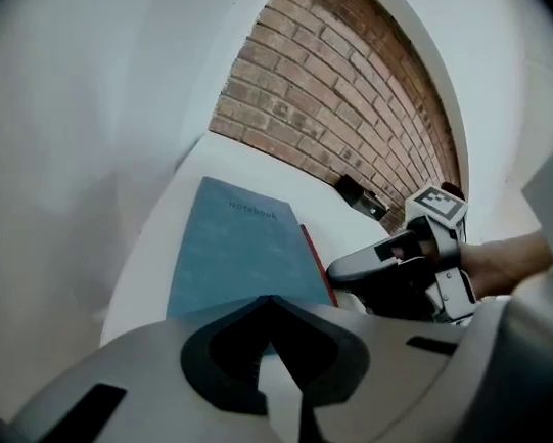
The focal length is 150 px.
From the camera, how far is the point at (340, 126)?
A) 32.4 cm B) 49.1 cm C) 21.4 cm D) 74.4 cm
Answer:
B) 49.1 cm
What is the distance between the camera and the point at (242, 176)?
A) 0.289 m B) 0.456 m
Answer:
A) 0.289 m
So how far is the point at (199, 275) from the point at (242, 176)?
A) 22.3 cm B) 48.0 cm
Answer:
A) 22.3 cm
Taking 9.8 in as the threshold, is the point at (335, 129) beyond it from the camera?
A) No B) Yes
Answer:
B) Yes
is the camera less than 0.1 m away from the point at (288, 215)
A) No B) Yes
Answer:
A) No
